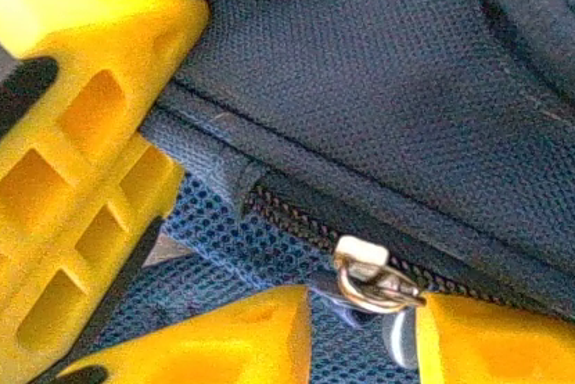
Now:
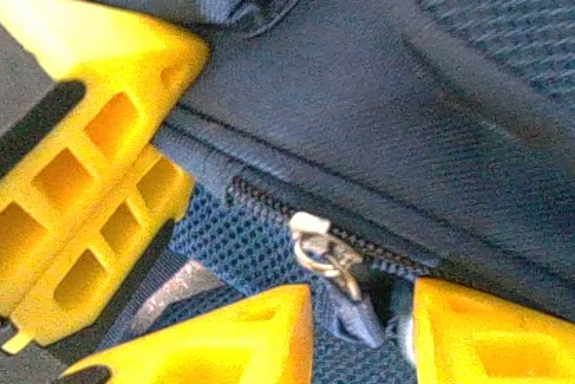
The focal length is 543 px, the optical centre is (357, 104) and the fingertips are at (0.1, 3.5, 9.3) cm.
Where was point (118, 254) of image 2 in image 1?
[96, 269]
